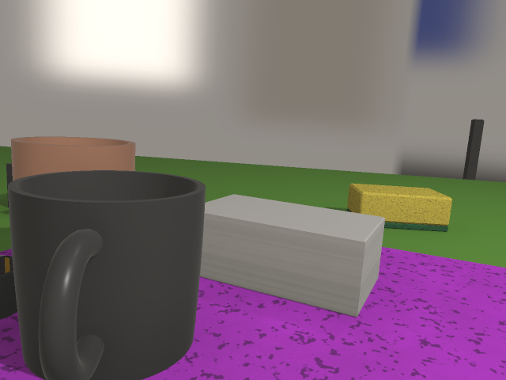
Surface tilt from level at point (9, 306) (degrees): 90
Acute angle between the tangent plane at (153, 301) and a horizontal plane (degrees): 88
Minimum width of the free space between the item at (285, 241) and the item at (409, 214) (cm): 14.2
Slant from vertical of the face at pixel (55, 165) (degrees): 0
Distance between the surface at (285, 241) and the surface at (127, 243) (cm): 11.3
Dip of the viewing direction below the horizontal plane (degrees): 10
